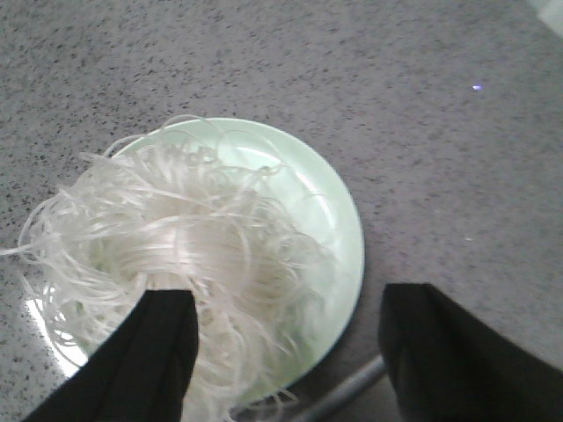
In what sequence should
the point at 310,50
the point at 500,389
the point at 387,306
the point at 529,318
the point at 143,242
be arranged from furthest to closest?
the point at 310,50 → the point at 529,318 → the point at 143,242 → the point at 387,306 → the point at 500,389

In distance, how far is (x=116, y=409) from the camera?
0.227 feet

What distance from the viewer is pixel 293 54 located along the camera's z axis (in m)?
0.35

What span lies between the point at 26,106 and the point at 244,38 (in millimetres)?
168

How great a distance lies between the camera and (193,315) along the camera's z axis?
0.343ft

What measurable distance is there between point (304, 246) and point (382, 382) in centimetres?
9.1

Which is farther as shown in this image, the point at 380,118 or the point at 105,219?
the point at 380,118

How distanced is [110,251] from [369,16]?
0.29 metres

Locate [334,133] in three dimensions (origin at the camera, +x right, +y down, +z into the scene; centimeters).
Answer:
(4.2, -5.0, 32.2)

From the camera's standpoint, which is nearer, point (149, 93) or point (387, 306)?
point (387, 306)

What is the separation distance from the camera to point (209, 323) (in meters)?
0.21

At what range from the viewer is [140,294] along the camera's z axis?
210 millimetres

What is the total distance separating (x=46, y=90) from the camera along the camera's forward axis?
0.32m

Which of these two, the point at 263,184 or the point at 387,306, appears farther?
the point at 263,184

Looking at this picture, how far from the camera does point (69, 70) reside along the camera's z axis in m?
0.32

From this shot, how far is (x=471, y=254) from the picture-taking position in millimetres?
295

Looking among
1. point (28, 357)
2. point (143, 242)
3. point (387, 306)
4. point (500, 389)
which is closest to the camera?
point (500, 389)

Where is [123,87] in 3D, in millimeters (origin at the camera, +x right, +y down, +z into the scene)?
(-115, -84, 322)

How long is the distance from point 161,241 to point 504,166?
25.6cm

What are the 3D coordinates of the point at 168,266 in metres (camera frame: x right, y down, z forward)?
(-0.054, 0.032, 0.211)

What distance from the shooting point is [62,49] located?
0.33 metres

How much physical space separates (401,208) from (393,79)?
4.38 inches

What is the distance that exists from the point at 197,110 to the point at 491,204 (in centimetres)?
22.3
